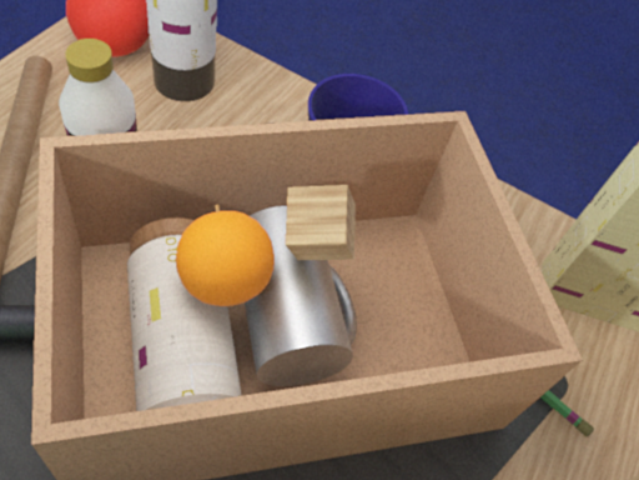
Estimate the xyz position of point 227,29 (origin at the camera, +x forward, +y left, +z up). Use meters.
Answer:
(1.755, 0.252, 0.576)

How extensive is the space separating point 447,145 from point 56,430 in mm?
337

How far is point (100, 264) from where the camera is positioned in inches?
19.65

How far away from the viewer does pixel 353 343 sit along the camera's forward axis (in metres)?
0.49

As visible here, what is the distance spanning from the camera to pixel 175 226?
1.484 ft

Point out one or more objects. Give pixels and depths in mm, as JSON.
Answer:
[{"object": "mug", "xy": [298, 315], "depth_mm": 414}, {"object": "jar", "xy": [175, 328], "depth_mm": 406}]

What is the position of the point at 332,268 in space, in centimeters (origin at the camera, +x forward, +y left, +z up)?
(51.0, -1.0, -2.2)

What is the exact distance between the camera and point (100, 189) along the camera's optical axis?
453 millimetres

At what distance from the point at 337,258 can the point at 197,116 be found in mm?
254

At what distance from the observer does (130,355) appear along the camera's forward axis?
46.1 cm

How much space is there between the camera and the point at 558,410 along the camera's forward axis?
1.593 ft

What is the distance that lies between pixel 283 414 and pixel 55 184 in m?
0.20

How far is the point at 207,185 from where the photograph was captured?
18.75 inches

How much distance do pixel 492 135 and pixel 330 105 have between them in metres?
1.19

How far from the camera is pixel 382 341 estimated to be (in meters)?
0.50
